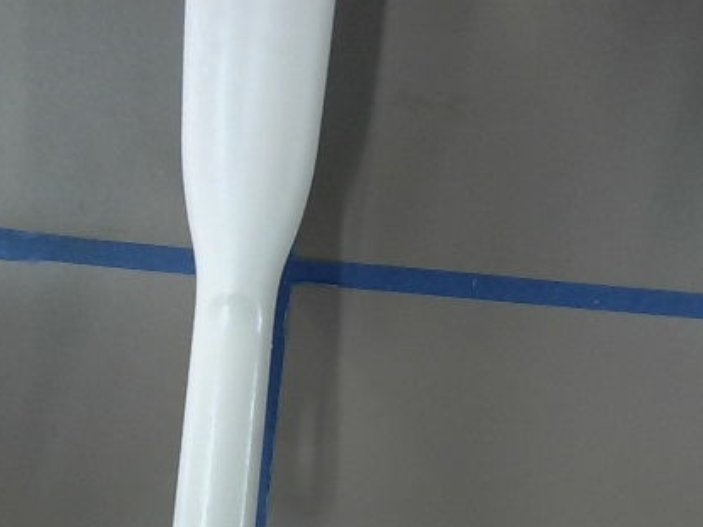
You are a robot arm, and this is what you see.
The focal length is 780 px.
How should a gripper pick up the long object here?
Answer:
Close firmly across its narrower part, as the smooth surface may slip.
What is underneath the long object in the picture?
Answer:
A grey surface with blue stripes
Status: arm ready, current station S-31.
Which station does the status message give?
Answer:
The status message gives station S-31.
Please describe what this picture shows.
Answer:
A long, smooth white object that looks like a handle lies across blue tape-like lines on a grey surface.
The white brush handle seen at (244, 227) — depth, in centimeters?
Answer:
22
